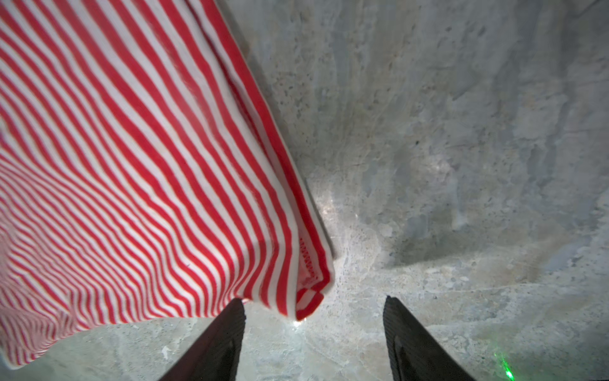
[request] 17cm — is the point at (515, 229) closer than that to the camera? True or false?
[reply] true
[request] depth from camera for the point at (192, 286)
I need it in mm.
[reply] 137mm
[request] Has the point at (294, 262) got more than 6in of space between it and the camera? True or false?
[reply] false
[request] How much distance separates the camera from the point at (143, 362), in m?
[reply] 0.205m
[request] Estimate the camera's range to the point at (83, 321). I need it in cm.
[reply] 17.9cm
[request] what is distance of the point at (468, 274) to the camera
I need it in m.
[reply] 0.103m
